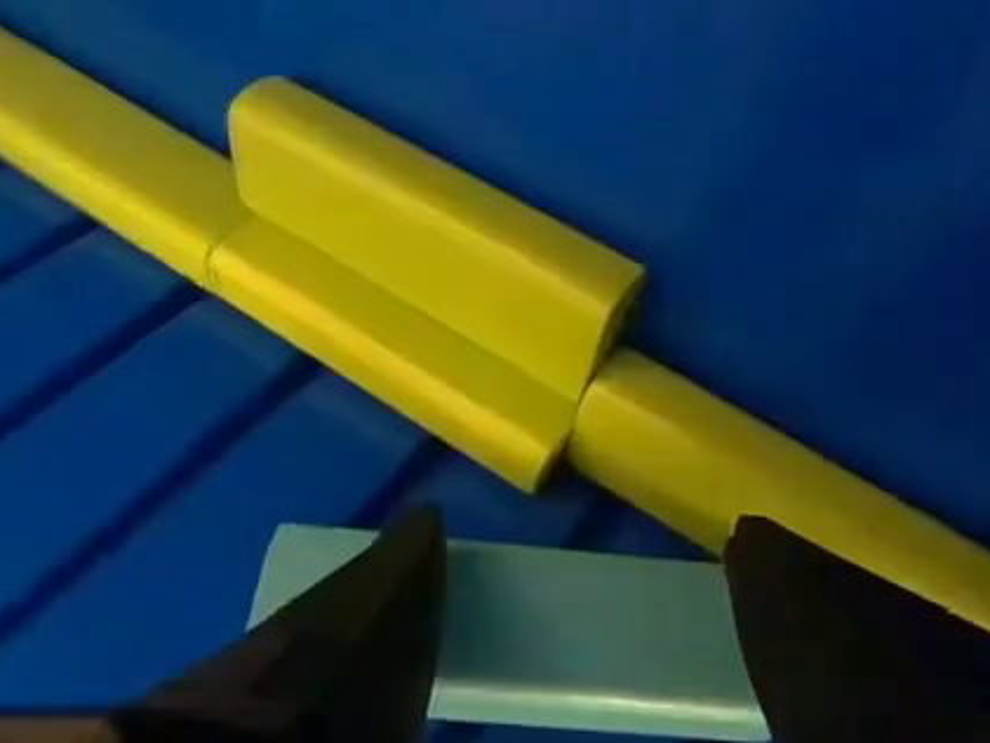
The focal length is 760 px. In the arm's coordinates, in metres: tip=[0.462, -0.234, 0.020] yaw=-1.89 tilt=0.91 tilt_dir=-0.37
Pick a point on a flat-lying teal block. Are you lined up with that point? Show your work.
Flat-lying teal block: pixel (558, 636)
Spot straight below the gripper: (590, 569)
Gap right in the image ≈ -0.005 m
Gap up in the image ≈ -0.010 m
Image right, in the arm's axes = (cos(yaw), sin(yaw)) = (cos(-1.89), sin(-1.89)) = (-0.314, -0.949)
Image up, in the arm's axes = (-sin(yaw), cos(yaw)) = (0.949, -0.314)
Move = gap right × image right + gap up × image up = -0.005 × (-0.314, -0.949) + (-0.010) × (0.949, -0.314) = (-0.008, 0.008) m
Target = tip + move = (0.462, -0.234) + (-0.008, 0.008) = (0.454, -0.226) m
Distance to move = √((-0.008)² + 0.008²) = 0.011 m
Lined up (within 0.02 m)? 0.011 < 0.02, so yes
